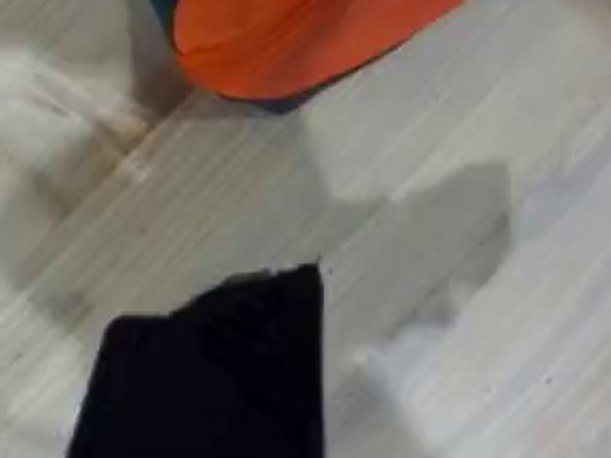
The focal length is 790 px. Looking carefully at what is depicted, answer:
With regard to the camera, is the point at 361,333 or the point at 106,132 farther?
the point at 361,333

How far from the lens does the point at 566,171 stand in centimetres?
36.7

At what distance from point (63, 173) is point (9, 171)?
2.0 cm

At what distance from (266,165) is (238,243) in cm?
3.5

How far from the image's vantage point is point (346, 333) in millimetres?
353

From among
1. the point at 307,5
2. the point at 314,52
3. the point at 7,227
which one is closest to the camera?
the point at 307,5

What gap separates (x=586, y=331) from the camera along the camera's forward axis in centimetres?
38.4

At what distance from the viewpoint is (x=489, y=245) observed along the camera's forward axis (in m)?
0.36

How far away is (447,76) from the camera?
13.53 inches

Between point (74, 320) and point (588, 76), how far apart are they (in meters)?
0.25

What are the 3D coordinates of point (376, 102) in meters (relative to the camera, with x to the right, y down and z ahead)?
(0.031, -0.054, 0.338)

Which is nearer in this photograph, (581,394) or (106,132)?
(106,132)

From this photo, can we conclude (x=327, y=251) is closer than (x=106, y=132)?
No

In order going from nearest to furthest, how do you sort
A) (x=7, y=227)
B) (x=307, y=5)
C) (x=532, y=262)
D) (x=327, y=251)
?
(x=307, y=5) < (x=7, y=227) < (x=327, y=251) < (x=532, y=262)

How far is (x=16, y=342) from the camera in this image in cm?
31.8

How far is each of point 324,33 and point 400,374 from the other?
0.555 ft

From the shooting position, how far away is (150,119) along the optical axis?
1.035 ft

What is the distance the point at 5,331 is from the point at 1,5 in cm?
12.6

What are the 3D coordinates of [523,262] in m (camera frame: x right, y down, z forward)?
(0.103, 0.016, 0.369)

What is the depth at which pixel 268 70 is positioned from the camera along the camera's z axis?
0.888 ft

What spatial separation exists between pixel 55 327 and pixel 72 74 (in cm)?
10.1

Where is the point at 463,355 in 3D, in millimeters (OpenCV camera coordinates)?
(75, 60, 369)

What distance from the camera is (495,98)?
35.1cm
